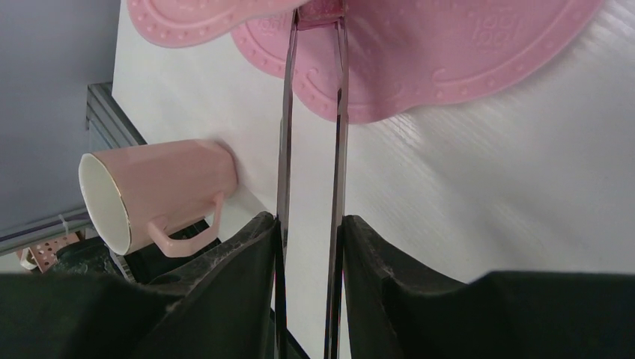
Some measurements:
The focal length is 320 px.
1. Of the bottom tier at <449, 51> and pixel <404, 165>, which has the smaller depth?
The bottom tier at <449, 51>
2. distance from camera to pixel <309, 302> in cm?
30.0 cm
3. What distance is pixel <470, 34> from the camera at in cm?
16.0 cm
4. What's the spatial distance between the bottom tier at <449, 51> and pixel <309, 302> in cm?
23.8 cm
5. From the camera's point of view, which is nearer: pixel <455, 236> or pixel <260, 184>?
Pixel <455, 236>
6. For this image, determine the depth of pixel <165, 145>. Measure in cm.
27.3 cm
